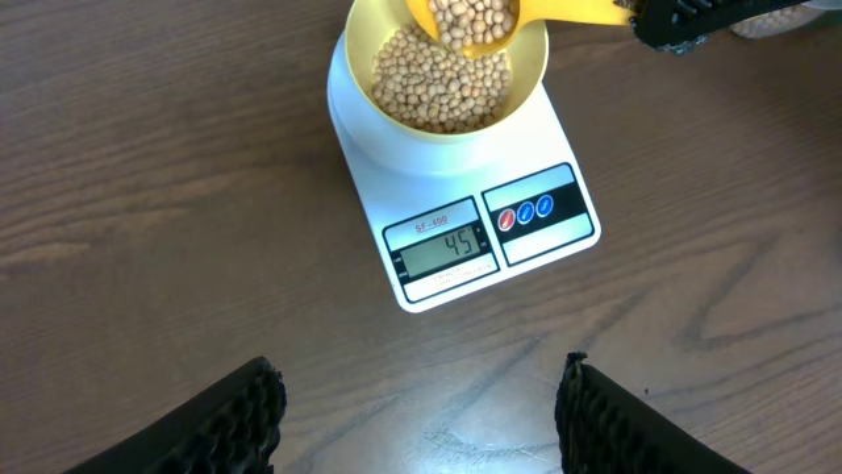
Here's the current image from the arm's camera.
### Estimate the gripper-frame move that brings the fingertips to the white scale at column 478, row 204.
It's 0.037 m right, 0.037 m down and 0.204 m forward in the gripper's frame.

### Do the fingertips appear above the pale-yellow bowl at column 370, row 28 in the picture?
No.

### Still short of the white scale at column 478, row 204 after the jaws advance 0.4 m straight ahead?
no

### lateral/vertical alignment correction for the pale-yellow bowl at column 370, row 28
You'd go 0.034 m left and 0.073 m up.

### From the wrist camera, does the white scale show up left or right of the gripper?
Looks like right.

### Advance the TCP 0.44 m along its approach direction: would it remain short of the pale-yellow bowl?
no

